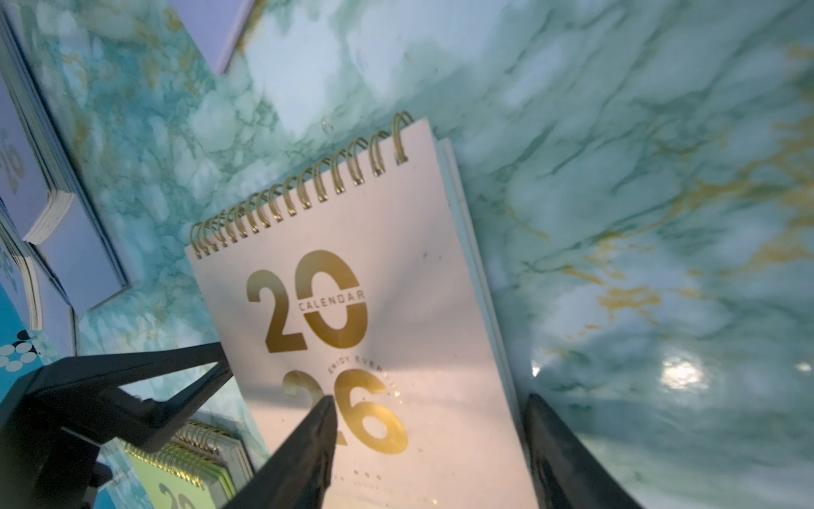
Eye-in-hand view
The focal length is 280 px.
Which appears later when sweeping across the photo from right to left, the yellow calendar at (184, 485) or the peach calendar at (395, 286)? The yellow calendar
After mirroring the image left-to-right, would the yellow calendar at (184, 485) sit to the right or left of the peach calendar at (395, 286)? Right
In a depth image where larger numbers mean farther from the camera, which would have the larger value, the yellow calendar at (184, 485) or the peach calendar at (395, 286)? The yellow calendar
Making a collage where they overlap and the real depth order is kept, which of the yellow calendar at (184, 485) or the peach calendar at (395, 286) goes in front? The peach calendar
